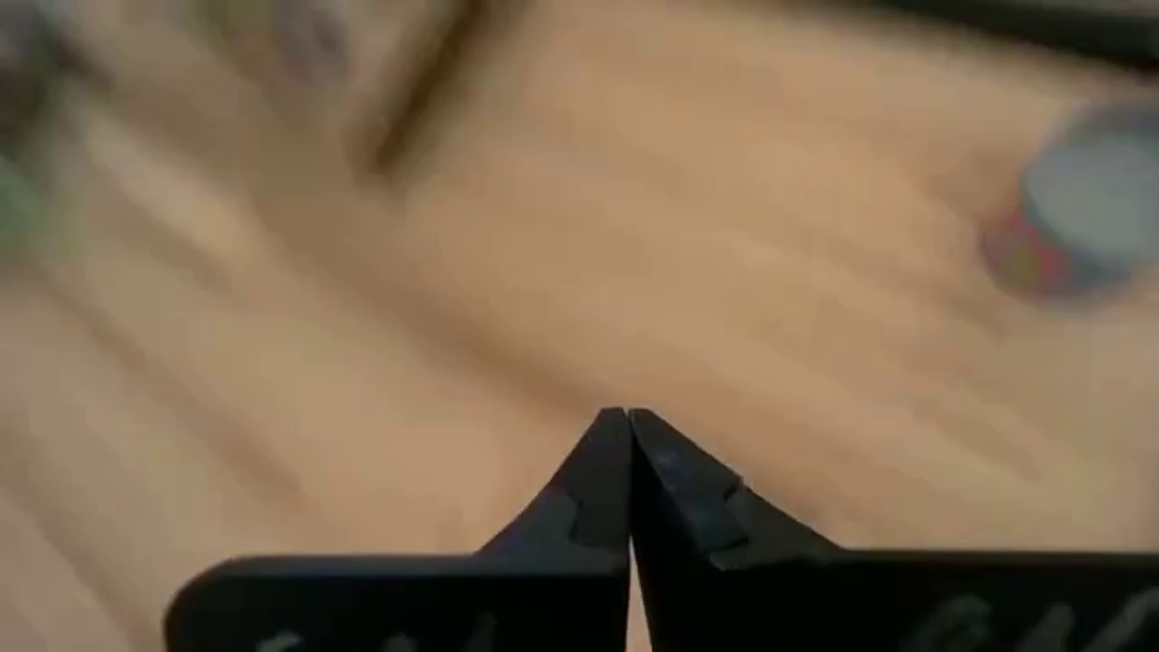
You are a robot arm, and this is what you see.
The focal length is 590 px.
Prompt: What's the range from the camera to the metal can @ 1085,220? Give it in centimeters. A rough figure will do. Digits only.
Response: 22

